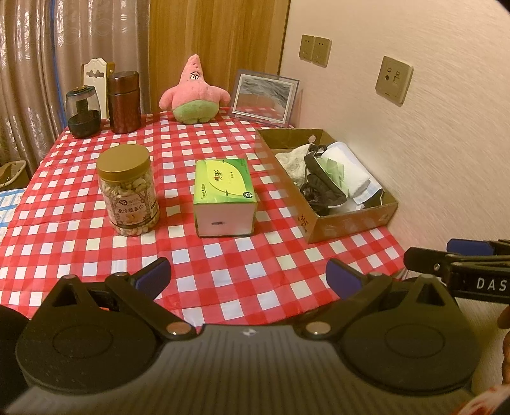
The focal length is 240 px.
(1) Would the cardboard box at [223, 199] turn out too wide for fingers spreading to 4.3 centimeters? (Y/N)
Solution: Y
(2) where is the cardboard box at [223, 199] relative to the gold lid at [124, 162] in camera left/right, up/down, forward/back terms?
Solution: right by 15.2 centimeters / down by 5.7 centimeters / forward by 2.5 centimeters
